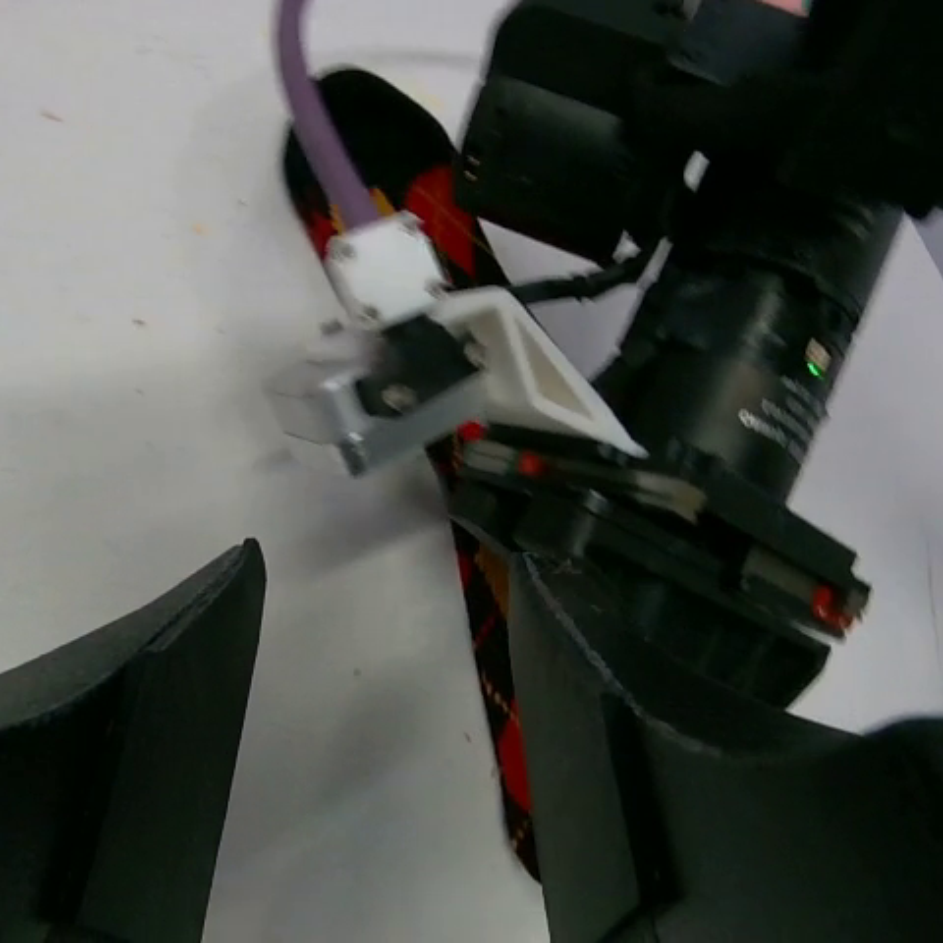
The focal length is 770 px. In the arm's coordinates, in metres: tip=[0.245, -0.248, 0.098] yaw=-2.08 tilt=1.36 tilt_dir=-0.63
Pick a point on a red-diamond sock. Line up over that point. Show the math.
Red-diamond sock: at (401, 148)
Going straight down, the gripper lands at: (236, 653)
Gap right in the image ≈ 0.038 m
Gap up in the image ≈ 0.203 m
Image right, in the arm's axes = (cos(yaw), sin(yaw)) = (cos(-2.08), sin(-2.08)) = (-0.487, -0.873)
Image up, in the arm's axes = (-sin(yaw), cos(yaw)) = (0.873, -0.487)
Move = gap right * image right + gap up * image up = 0.038 * (-0.487, -0.873) + 0.203 * (0.873, -0.487) = (0.159, -0.132) m
Target = tip + move = (0.245, -0.248) + (0.159, -0.132) = (0.404, -0.380) m
Length of the move = sqrt(0.159^2 + (-0.132)^2) = 0.207 m
Already lined up (within 0.02 m)? 0.207 >= 0.02, so no
